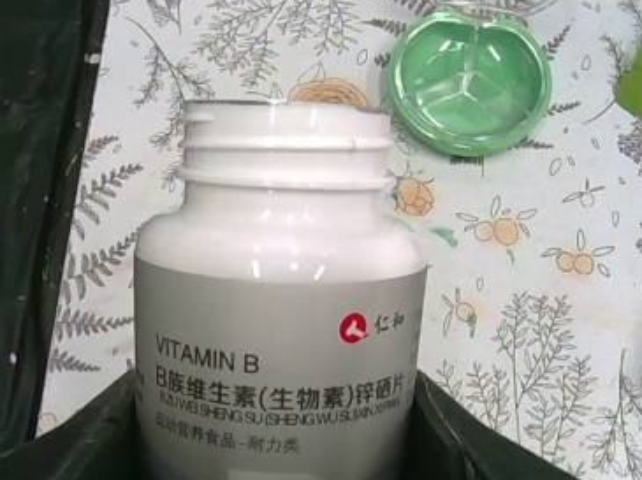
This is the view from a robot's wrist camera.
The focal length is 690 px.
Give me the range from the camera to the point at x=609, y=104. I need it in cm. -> About 34.1 centimeters
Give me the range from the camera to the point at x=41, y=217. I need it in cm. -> About 31.2 centimeters
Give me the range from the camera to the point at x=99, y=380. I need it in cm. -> About 28.3 centimeters
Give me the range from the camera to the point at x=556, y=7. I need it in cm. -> About 36.0 centimeters
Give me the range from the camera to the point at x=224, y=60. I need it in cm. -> About 34.2 centimeters
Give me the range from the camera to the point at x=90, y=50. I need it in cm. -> About 34.5 centimeters
